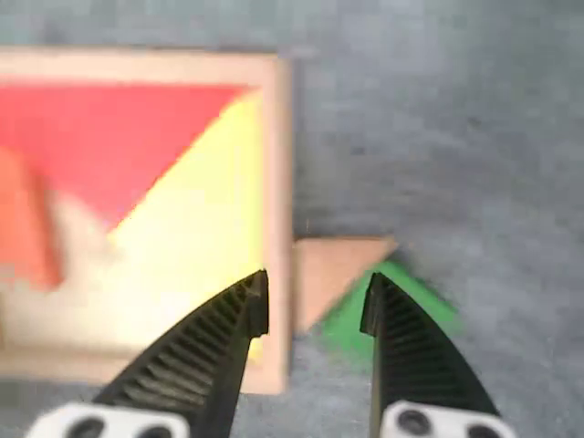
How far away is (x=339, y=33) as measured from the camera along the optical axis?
0.131 meters

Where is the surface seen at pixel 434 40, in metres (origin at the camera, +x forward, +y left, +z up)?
(0.130, -0.042, 0.056)

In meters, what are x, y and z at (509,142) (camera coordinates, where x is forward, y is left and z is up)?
(0.137, -0.069, 0.025)

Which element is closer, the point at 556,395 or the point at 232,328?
the point at 232,328

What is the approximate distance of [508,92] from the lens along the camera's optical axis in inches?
5.25

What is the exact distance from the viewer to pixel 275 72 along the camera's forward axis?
0.131m

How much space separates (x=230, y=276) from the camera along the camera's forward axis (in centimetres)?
14.9

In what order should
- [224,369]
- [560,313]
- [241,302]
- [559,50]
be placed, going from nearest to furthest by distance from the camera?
[224,369] < [241,302] < [559,50] < [560,313]

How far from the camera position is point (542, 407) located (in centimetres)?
16.1

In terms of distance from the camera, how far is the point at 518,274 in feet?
0.489

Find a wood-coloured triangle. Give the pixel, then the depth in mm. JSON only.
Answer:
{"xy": [328, 265], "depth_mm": 142}

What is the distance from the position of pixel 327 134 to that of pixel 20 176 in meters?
0.104

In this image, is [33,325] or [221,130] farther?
[33,325]

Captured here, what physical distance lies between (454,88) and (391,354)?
3.48 inches

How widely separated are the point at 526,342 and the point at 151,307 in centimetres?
14.1

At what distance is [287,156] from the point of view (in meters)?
0.141

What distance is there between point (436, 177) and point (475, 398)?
0.257ft

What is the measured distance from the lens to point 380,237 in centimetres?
14.5
